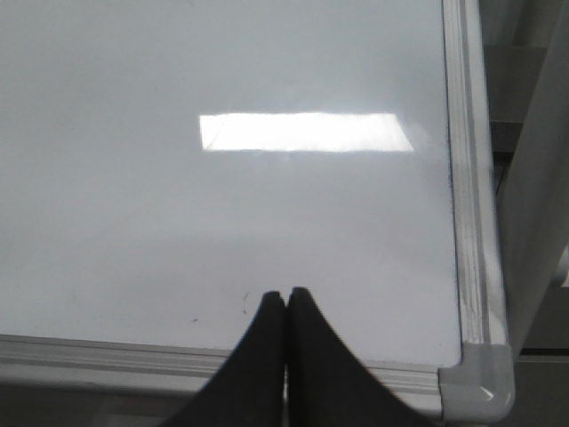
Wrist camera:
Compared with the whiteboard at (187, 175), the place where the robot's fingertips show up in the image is lower.
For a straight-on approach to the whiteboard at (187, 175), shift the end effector 5 cm to the left and 1 cm up.
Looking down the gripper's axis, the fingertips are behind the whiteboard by 12 cm.
